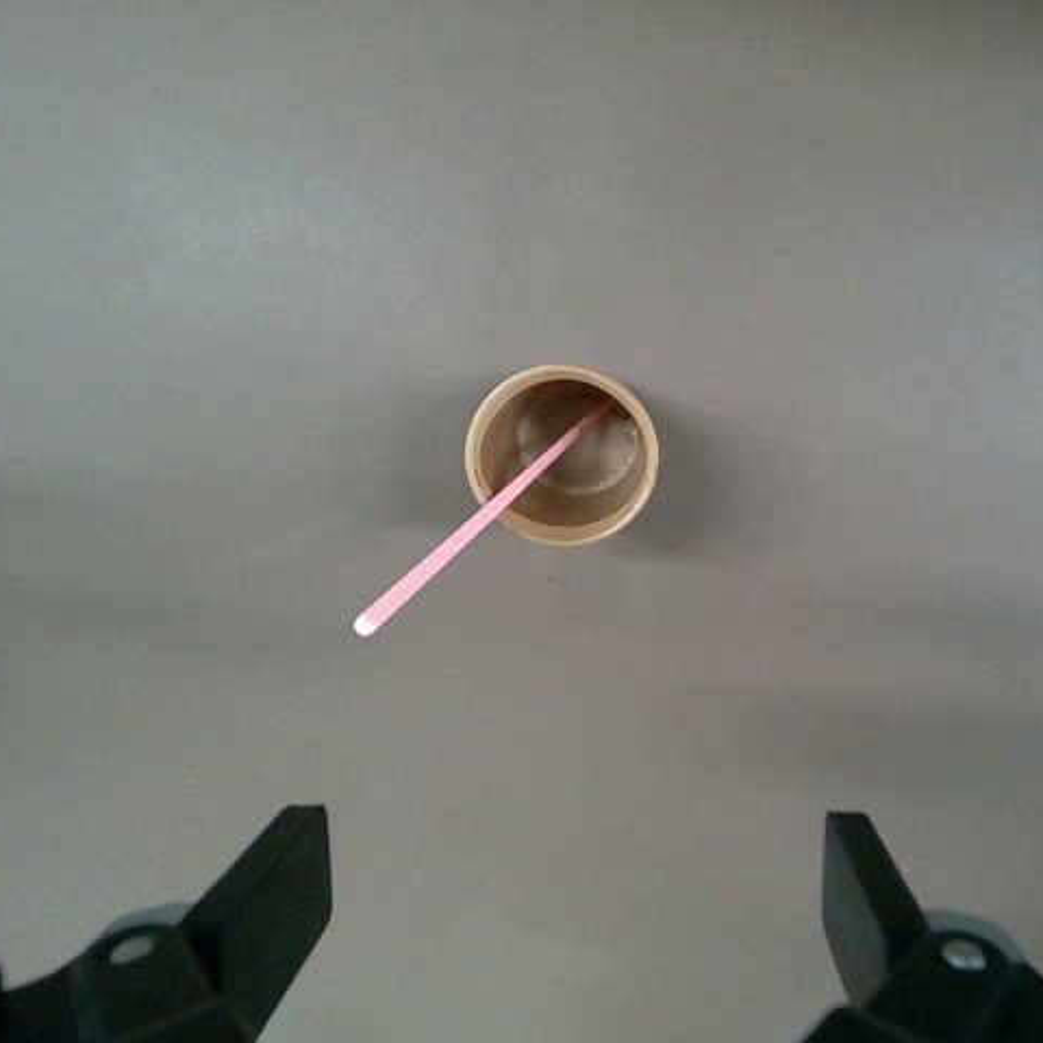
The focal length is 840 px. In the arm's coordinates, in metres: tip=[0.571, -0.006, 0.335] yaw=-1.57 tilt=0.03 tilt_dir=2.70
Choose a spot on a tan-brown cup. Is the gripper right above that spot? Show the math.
Tan-brown cup: pixel (583, 476)
Going straight down, the gripper lands at: (622, 546)
Error right in the picture ≈ -0.021 m
Error up in the picture ≈ 0.042 m
Picture right, in the arm's axes = (cos(yaw), sin(yaw)) = (cos(-1.57), sin(-1.57)) = (0.001, -1.000)
Picture up, in the arm's axes = (-sin(yaw), cos(yaw)) = (1.000, 0.001)
Move = error right · picture right + error up · picture up = -0.021 · (0.001, -1.000) + 0.042 · (1.000, 0.001) = (0.042, 0.021) m
Goal = tip + move = (0.571, -0.006) + (0.042, 0.021) = (0.613, 0.015) m
Length of the move = √(0.042² + 0.021²) = 0.047 m
Lined up (within 0.02 m)? 0.047 ≥ 0.02, so no
